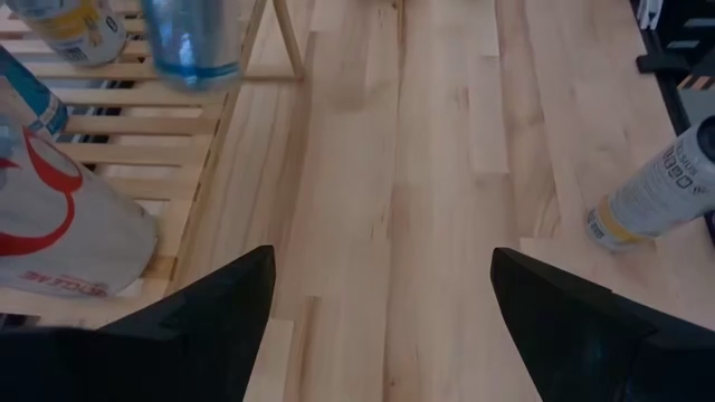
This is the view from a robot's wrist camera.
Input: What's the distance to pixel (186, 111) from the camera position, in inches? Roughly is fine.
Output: 12 inches.
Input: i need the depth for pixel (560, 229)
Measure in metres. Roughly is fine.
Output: It's 0.39 metres away.
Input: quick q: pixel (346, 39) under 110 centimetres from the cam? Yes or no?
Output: Yes
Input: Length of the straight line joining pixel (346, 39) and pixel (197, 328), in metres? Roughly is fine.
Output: It comes to 0.54 metres.
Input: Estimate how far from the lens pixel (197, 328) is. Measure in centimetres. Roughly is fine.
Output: 6 centimetres from the camera.
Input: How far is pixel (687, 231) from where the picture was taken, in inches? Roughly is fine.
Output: Roughly 15 inches from the viewpoint.
